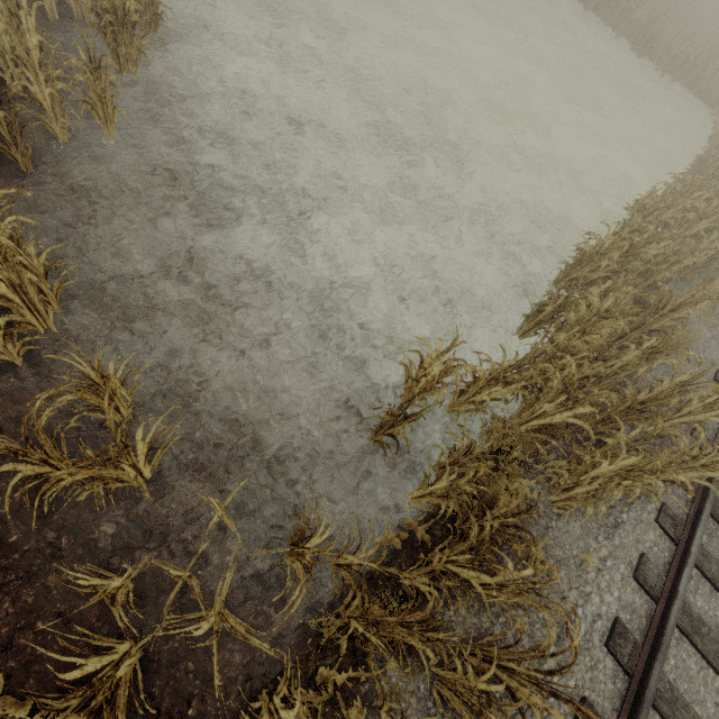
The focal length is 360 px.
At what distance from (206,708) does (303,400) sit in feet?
10.9

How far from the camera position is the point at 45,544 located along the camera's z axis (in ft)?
11.7

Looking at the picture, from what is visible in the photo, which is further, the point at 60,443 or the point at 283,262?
the point at 283,262

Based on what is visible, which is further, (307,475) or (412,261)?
(412,261)

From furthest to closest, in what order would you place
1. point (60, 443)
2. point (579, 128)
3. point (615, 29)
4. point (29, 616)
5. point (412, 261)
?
1. point (615, 29)
2. point (579, 128)
3. point (412, 261)
4. point (60, 443)
5. point (29, 616)

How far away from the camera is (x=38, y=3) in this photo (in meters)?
4.78

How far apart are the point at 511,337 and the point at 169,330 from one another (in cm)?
607

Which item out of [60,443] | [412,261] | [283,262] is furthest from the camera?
[412,261]

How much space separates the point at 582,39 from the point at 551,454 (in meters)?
24.3

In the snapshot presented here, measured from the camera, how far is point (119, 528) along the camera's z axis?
12.6 feet

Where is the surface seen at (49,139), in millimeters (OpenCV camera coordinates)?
(-4759, -3377, 5527)

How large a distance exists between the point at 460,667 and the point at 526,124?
584 inches

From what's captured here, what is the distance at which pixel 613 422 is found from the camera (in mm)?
5527

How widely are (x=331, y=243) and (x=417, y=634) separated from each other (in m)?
5.92

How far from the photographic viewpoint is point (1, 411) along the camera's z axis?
154 inches

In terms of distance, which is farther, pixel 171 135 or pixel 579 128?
pixel 579 128

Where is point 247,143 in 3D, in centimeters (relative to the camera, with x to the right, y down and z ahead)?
(-219, -424, 705)

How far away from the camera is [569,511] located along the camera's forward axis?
4633 mm

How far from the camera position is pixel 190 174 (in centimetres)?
622

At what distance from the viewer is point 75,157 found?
5.56 m

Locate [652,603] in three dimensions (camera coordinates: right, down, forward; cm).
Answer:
(384, 321, 472)

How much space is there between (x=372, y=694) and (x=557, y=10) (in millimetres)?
29436

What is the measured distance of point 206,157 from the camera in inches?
256
